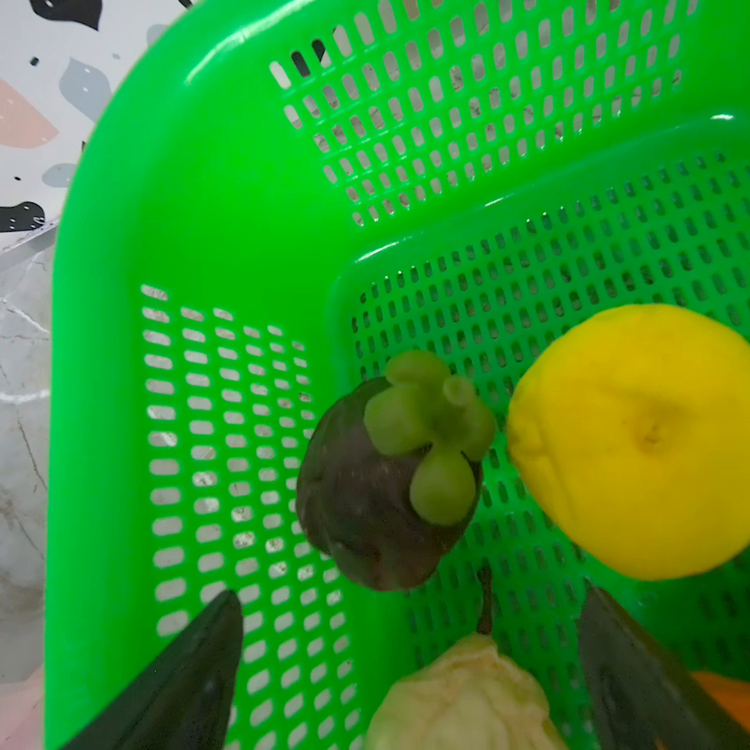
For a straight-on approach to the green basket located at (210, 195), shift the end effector seven centimetres left and seven centimetres up.
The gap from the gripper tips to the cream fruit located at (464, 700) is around four centimetres.
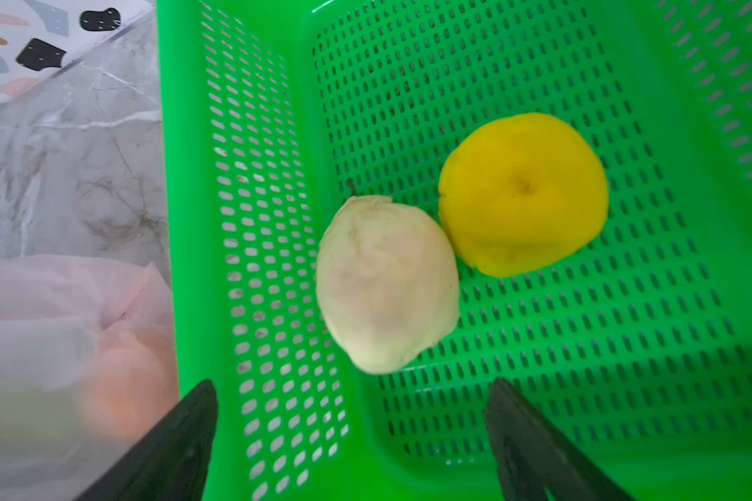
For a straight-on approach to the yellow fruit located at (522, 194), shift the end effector seven centimetres right and four centimetres up.
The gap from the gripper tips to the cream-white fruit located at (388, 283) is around five centimetres.
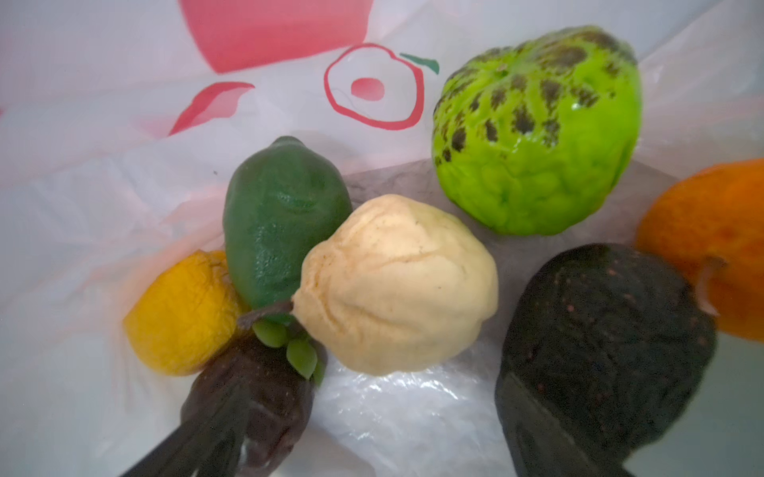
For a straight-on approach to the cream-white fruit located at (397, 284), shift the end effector one centimetre right and three centimetres up.
